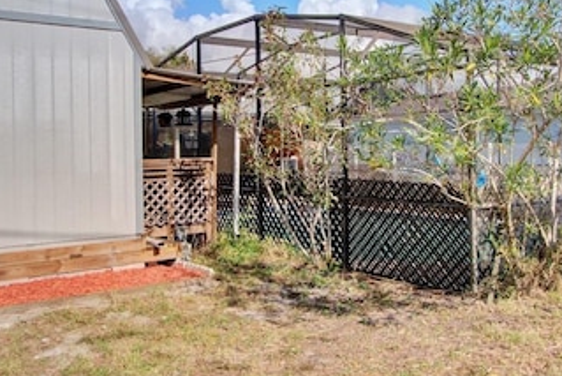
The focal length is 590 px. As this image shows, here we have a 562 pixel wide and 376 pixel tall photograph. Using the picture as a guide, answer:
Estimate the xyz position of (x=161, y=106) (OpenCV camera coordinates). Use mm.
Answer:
(-2579, -1774, 12595)

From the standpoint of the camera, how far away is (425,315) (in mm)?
5082

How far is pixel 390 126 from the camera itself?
552 cm

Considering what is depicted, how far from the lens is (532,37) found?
441 cm

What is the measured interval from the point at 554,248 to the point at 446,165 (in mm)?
1253

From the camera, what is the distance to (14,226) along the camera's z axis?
21.9 feet

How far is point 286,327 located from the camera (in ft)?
16.2

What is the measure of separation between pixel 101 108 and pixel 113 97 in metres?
0.20

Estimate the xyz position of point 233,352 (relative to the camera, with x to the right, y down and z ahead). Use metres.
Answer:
(-0.34, 1.16, 4.33)

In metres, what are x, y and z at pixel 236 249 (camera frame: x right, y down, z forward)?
(-0.59, 0.82, 8.12)

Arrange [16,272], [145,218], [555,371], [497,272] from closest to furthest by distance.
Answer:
[555,371], [497,272], [16,272], [145,218]

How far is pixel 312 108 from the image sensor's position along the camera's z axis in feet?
21.7

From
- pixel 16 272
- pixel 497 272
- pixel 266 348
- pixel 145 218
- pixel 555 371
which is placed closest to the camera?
pixel 555 371

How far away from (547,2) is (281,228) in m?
4.77

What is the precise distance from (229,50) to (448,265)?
7145 mm

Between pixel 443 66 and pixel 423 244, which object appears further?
pixel 423 244

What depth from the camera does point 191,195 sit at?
27.8ft

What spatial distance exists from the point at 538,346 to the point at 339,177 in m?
3.43

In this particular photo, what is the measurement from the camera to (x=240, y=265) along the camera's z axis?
24.8 feet

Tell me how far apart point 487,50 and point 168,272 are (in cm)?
456

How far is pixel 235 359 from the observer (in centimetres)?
417

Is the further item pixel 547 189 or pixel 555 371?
pixel 547 189

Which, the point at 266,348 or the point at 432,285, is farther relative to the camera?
the point at 432,285
